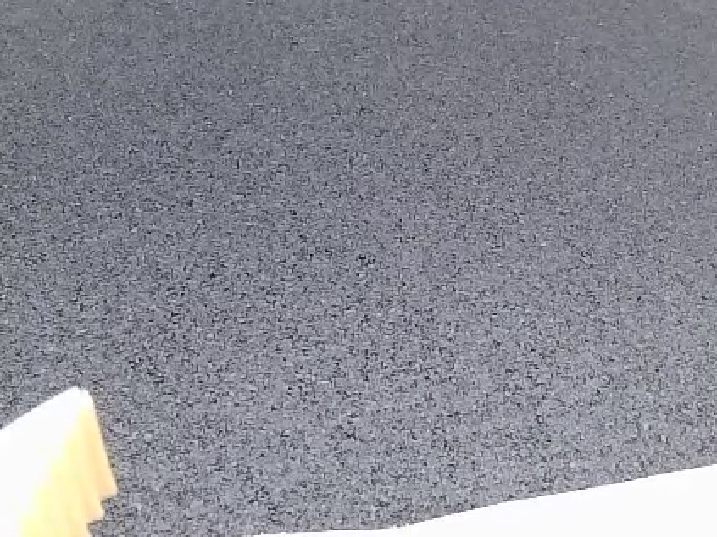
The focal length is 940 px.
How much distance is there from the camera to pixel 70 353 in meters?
0.328

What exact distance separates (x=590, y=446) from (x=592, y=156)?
166mm

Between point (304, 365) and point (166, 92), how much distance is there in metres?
0.161

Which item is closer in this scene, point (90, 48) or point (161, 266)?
point (161, 266)

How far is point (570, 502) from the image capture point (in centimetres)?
32.2

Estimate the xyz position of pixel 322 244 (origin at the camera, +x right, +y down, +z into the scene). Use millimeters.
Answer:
(-15, -10, 382)

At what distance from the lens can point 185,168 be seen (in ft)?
1.299

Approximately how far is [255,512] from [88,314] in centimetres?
10.1

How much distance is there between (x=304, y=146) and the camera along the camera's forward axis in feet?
1.368

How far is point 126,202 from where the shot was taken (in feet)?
1.241

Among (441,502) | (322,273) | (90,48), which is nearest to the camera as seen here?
(441,502)

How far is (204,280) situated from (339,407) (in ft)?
0.245

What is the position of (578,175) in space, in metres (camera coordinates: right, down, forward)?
(0.105, -0.045, 0.436)

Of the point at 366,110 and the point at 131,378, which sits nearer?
the point at 131,378

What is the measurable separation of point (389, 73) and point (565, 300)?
0.501ft

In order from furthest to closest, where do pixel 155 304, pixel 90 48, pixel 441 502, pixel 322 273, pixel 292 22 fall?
pixel 292 22, pixel 90 48, pixel 322 273, pixel 155 304, pixel 441 502

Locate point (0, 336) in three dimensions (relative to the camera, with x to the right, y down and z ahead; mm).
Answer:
(-137, 25, 326)

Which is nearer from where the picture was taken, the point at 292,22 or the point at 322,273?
the point at 322,273

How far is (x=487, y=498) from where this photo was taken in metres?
0.319

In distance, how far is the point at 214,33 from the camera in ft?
1.507

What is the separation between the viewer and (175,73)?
43.5 centimetres

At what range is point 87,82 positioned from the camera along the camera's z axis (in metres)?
0.422

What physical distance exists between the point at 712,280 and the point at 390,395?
170 millimetres
